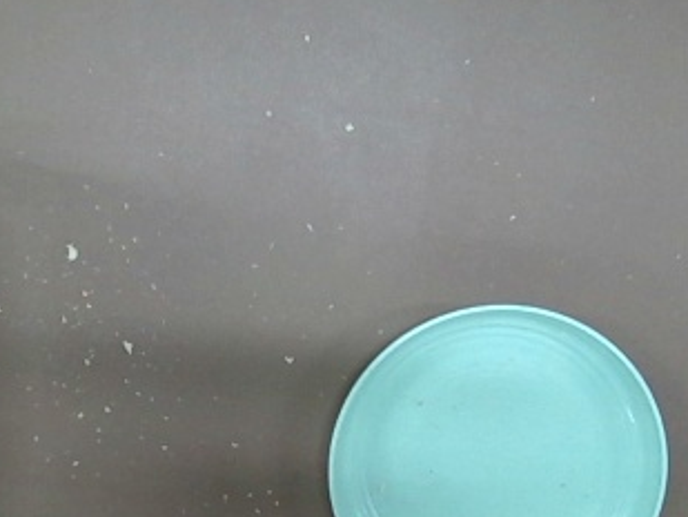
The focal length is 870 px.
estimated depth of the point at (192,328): 0.515m
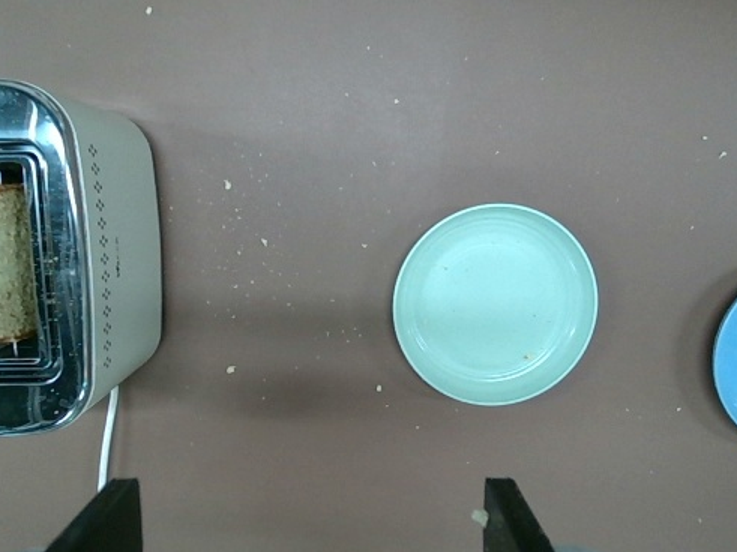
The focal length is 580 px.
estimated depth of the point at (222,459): 0.598m
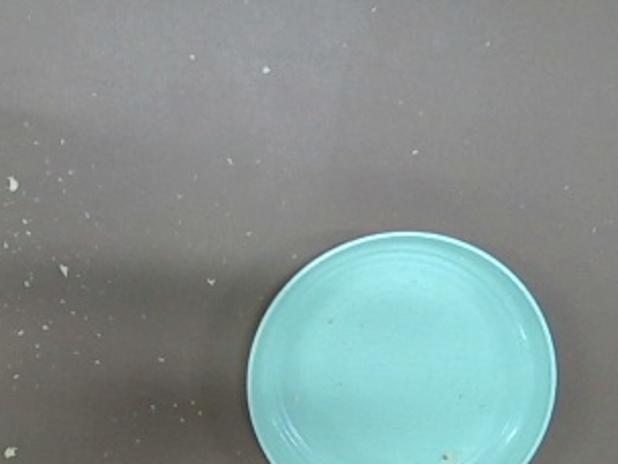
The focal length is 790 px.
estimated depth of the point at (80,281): 0.510m
